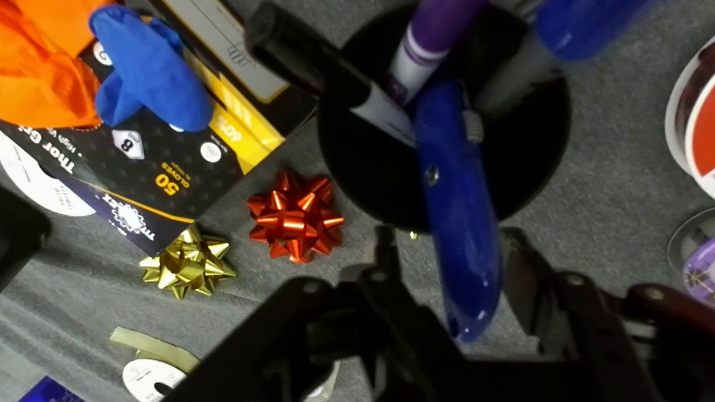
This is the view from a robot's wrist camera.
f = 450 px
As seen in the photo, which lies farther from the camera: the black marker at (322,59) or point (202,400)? The black marker at (322,59).
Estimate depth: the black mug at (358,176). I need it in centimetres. 17.4 centimetres.
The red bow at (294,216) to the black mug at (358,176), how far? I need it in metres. 0.120 metres.
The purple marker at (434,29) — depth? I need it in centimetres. 11.7 centimetres.
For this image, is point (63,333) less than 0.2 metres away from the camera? No.
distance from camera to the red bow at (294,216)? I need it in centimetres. 28.5 centimetres.
